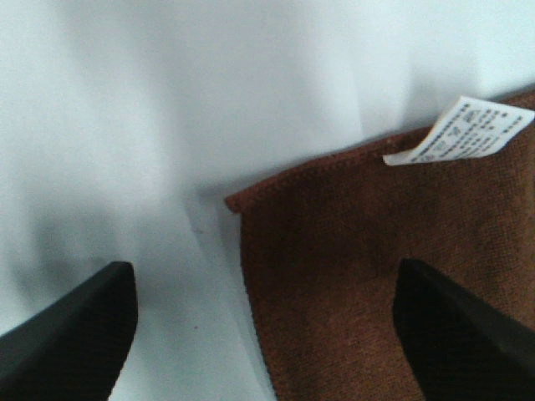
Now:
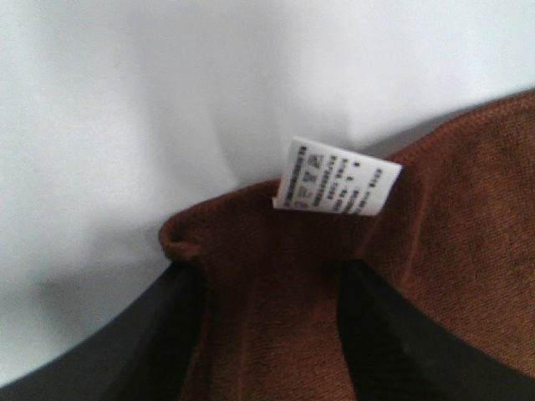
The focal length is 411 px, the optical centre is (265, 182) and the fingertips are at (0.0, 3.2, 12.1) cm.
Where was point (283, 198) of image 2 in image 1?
[416, 154]
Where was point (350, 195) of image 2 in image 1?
[481, 143]
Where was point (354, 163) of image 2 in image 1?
[503, 114]
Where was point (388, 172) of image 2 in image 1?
[526, 118]
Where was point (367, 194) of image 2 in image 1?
[496, 139]
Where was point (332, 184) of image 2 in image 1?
[472, 134]
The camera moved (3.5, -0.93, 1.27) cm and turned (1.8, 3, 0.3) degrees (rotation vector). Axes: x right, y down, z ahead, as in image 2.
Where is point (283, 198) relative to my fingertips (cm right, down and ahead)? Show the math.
In image 1: (416, 154)
Lens distortion: small
Corrected for the turn = (416, 154) rotated by (-1.8, -3, -0.3) degrees = (392, 167)
Disparity in x = 392 - 283 = 109 px
Pixels from centre = 392 - 265 = 127 px
Depth = (focal length · move right - pixels from centre · move ahead) / disparity = (411 · 3.5 - 127 · 1.27) / 109 = (1438.5 - 161.29) / 109 = 1277.21 / 109 = 11.7 cm
Right of the camera = (x - centre x) · depth / focal length = (283 - 265) · 11.7 / 411 = 0.5 cm
Down from the camera = (y - centre y) · depth / focal length = (198 - 182) · 11.7 / 411 = 0.5 cm
Offset = (right, down, depth) - fingertips = (0.5, 0.5, 11.7) - (0.0, 3.2, 12.1) = (0.5, -2.7, -0.4) cm
Is that point where the fingertips would close? no
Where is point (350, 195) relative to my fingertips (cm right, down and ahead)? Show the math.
In image 1: (481, 143)
Lens distortion: small
Corrected for the turn = (481, 143) rotated by (-1.8, -3, -0.3) degrees = (454, 156)
Disparity in x = 454 - 350 = 104 px
Pixels from centre = 454 - 265 = 189 px
Depth = (focal length · move right - pixels from centre · move ahead) / disparity = (411 · 3.5 - 189 · 1.27) / 104 = (1438.5 - 240.03) / 104 = 1198.47 / 104 = 11.5 cm
Right of the camera = (x - centre x) · depth / focal length = (350 - 265) · 11.5 / 411 = 2.4 cm
Down from the camera = (y - centre y) · depth / focal length = (195 - 182) · 11.5 / 411 = 0.4 cm
Offset = (right, down, depth) - fingertips = (2.4, 0.4, 11.5) - (0.0, 3.2, 12.1) = (2.4, -2.8, -0.6) cm
Is that point where the fingertips would close? no
